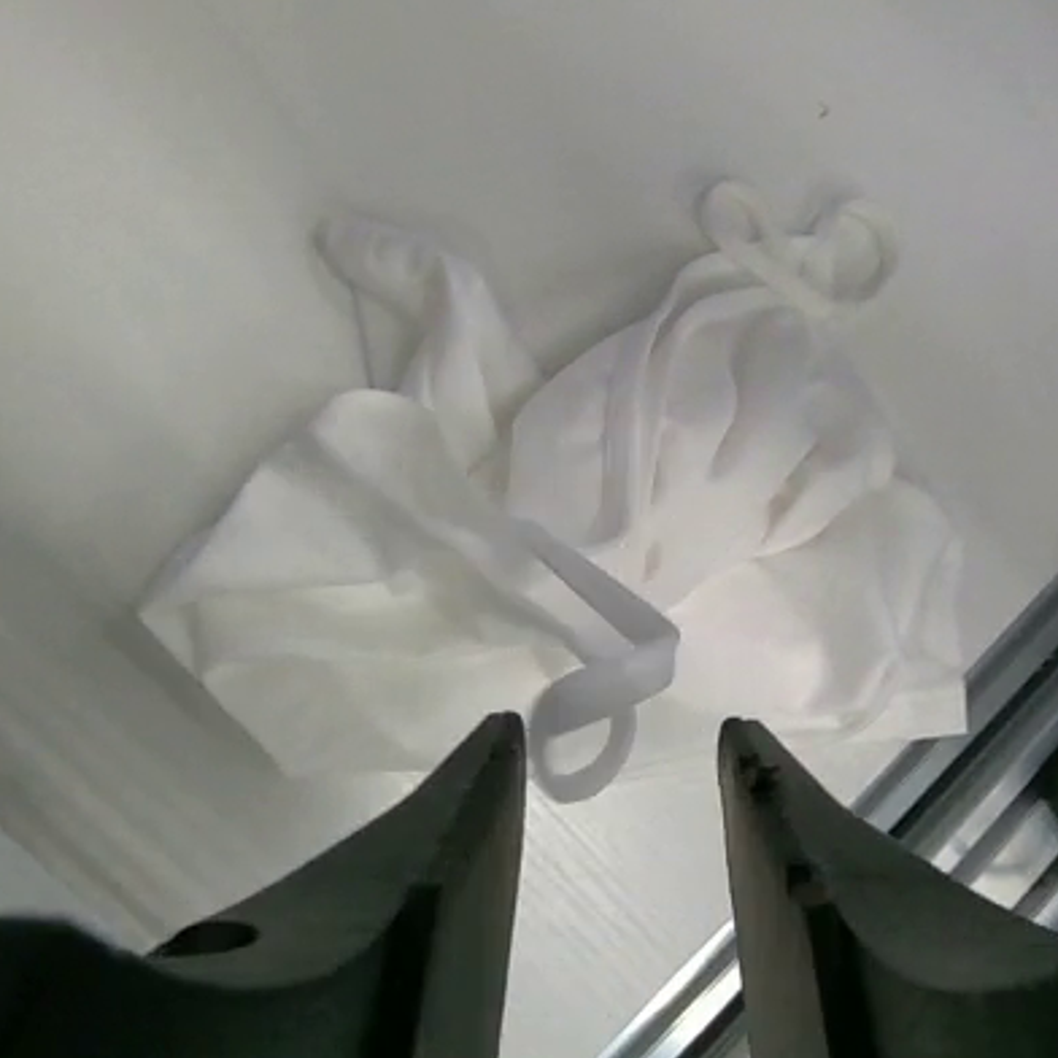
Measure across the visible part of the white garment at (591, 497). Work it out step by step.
Physical size ~ 20.8 cm
Edge pixels: (204, 534), (894, 469)
Size in pixels = sqrt((894 - 204)**2 + (534 - 469)**2) = 693 px
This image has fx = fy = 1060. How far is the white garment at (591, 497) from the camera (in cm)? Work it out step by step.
Depth = focal length * physical size / size in pixels = 1060 * 20.8 / 693 = 31.8 cm
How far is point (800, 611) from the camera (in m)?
0.329
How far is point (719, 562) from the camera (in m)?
0.313
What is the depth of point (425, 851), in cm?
9.5
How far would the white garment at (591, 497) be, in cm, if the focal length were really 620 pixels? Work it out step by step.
Depth = focal length * physical size / size in pixels = 620 * 20.8 / 693 = 18.6 cm
